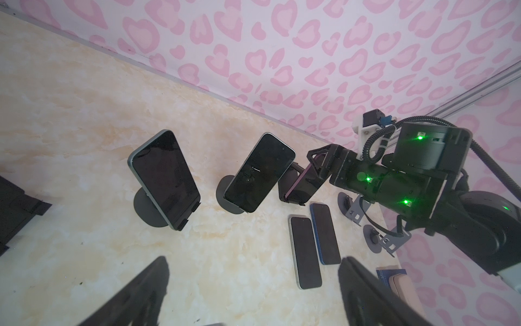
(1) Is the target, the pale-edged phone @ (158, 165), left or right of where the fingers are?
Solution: left
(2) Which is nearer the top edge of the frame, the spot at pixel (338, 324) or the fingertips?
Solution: the fingertips
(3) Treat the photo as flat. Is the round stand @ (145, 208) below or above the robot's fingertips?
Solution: above
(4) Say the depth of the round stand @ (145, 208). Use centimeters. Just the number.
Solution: 31.7
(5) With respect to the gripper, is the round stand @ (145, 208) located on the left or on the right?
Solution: left
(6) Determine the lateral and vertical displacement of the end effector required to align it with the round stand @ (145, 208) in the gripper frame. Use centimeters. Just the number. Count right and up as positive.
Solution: [-18.5, -12.1]
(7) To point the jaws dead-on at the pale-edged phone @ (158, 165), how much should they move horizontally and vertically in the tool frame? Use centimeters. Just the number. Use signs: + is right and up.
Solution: [-12.6, -2.6]
